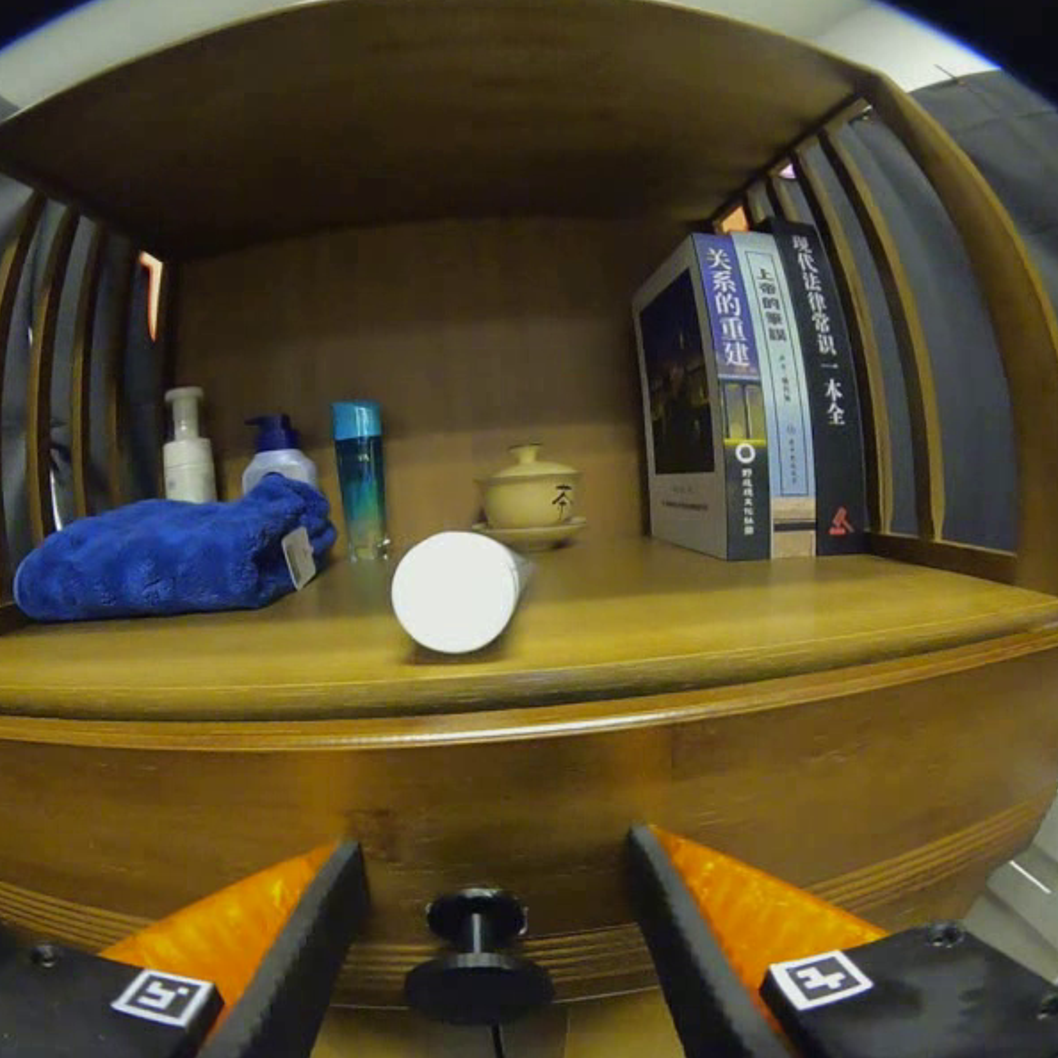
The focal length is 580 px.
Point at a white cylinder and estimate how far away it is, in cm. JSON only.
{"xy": [460, 579], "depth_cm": 17.4}
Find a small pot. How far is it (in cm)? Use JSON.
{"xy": [531, 490], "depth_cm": 42.2}
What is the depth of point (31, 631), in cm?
26.8
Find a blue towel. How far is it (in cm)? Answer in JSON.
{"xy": [159, 558], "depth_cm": 27.2}
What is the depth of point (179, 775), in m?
0.143
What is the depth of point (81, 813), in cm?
14.7
